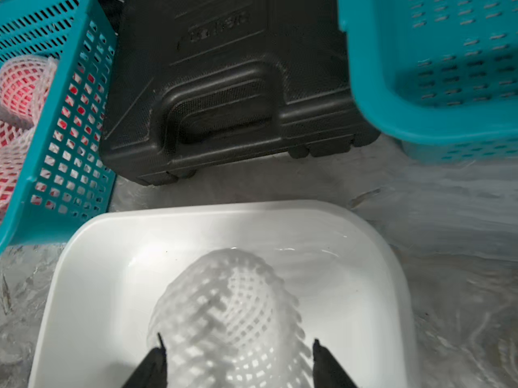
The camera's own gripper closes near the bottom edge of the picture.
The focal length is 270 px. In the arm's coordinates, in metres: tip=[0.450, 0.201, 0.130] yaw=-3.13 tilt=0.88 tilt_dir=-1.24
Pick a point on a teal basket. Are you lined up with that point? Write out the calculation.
Teal basket: at (51, 19)
Going straight down, the gripper lands at: (299, 340)
Offset right in the picture ~ -0.238 m
Offset up in the picture ~ 0.304 m
Picture right, in the arm's axes = (cos(yaw), sin(yaw)) = (cos(-3.13), sin(-3.13)) = (-1.000, -0.012)
Picture up, in the arm's axes = (-sin(yaw), cos(yaw)) = (0.012, -1.000)
Move = offset right * picture right + offset up * picture up = -0.238 * (-1.000, -0.012) + 0.304 * (0.012, -1.000) = (0.242, -0.301) m
New position = tip + move = (0.450, 0.201) + (0.242, -0.301) = (0.692, -0.100) m
Length of the move = sqrt(0.242**2 + (-0.301)**2) = 0.386 m
Lined up (within 0.02 m)? 0.386 >= 0.02, so no
